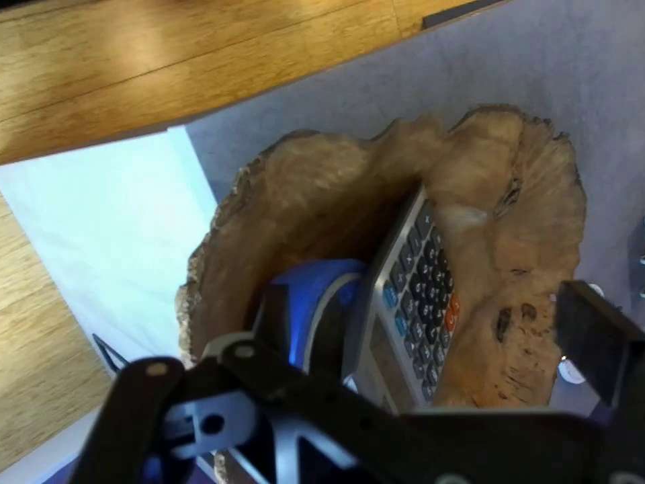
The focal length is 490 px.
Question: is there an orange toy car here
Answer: no

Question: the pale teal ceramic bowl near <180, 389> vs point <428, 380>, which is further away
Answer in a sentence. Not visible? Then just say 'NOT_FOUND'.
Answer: NOT_FOUND

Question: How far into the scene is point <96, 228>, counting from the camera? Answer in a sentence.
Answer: Its depth is about 43.6 centimeters.

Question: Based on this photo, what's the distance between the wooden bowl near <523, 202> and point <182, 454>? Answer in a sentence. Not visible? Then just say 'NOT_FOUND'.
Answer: My estimate is 28.3 centimeters.

